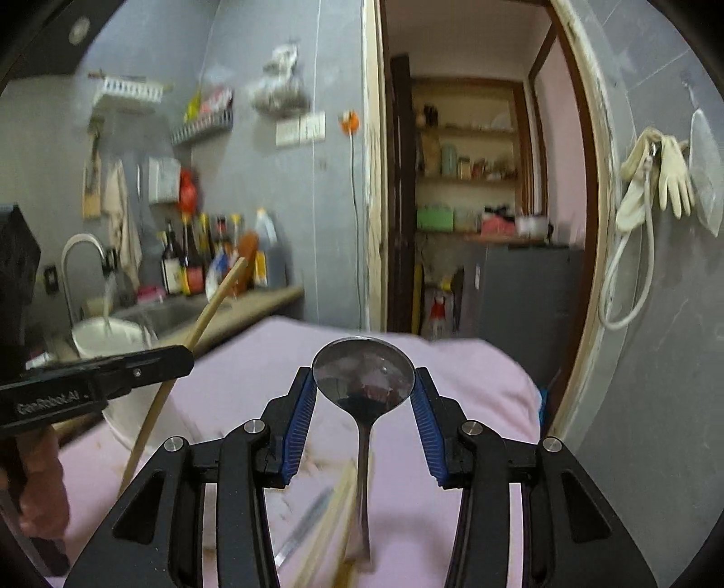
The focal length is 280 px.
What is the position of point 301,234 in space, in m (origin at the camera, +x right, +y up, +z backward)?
(-0.179, 0.207, -0.829)

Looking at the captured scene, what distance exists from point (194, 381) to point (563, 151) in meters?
1.75

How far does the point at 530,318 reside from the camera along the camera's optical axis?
1.02m

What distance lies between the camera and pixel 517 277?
0.99 metres

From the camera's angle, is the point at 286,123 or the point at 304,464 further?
the point at 286,123

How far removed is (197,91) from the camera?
78.4cm

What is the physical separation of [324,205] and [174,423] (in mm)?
704

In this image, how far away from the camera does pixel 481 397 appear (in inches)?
11.76

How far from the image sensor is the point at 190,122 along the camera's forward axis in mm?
717

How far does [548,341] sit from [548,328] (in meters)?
0.07

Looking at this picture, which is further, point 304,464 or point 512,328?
point 512,328

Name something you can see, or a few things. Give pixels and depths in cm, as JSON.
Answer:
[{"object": "spoon", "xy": [363, 378], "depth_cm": 11.4}, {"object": "sink", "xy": [150, 317], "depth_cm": 70.8}, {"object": "knife", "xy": [303, 520], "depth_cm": 16.9}]

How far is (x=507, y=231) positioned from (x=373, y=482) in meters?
1.61

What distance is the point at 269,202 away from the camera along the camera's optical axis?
0.83m

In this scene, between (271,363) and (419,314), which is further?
(419,314)

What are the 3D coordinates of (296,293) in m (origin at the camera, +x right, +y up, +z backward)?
(-0.191, 0.027, -0.836)

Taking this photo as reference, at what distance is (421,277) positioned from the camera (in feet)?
5.97

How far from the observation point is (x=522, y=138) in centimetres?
143.5
